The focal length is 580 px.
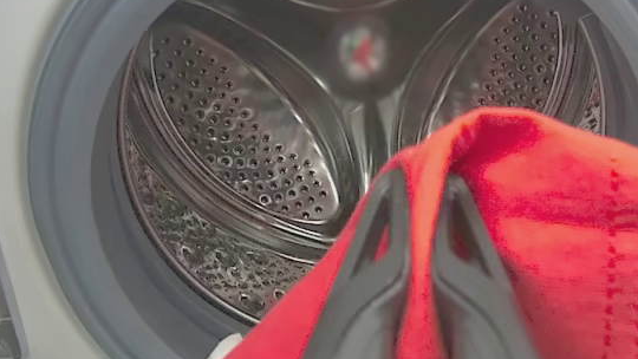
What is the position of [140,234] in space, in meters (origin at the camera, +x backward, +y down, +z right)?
(-0.325, 0.028, -0.091)

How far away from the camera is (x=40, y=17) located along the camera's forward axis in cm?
24.1

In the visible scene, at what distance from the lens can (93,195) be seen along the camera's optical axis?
0.280 meters

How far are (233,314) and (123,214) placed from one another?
0.108 metres

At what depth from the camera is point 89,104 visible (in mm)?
256

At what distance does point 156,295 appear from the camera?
0.328m

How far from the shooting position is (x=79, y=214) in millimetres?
282

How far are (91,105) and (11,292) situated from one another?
0.343 feet

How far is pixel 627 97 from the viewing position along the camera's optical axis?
10.21 inches

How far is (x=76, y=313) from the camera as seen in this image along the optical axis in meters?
0.308

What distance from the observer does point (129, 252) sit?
12.32 inches

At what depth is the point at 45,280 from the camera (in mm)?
300

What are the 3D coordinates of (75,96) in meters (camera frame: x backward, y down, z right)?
(-0.255, -0.035, -0.100)

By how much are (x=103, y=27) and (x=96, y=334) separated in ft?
0.504

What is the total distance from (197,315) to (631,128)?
258mm

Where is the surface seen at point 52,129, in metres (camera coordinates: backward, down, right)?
(-0.262, -0.022, -0.111)
